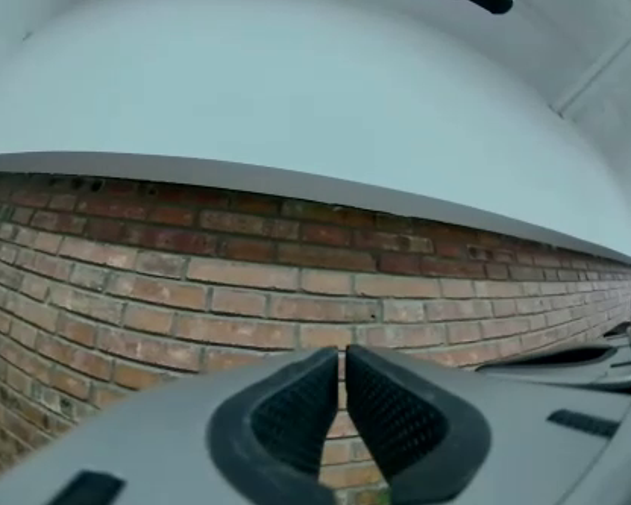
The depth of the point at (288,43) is 55.5 cm.
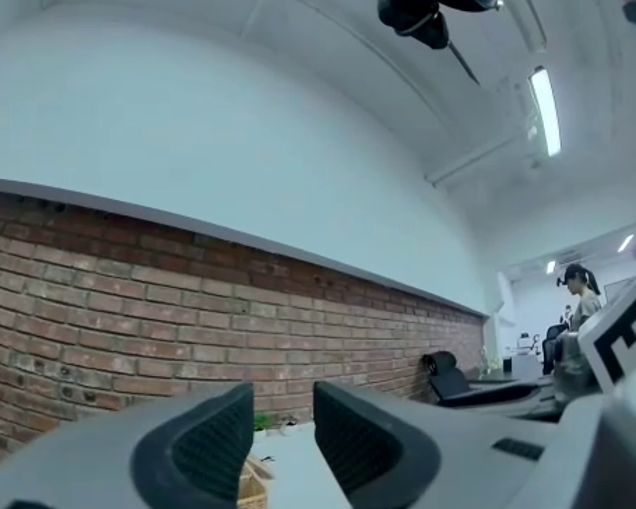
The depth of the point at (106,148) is 43.0 cm.
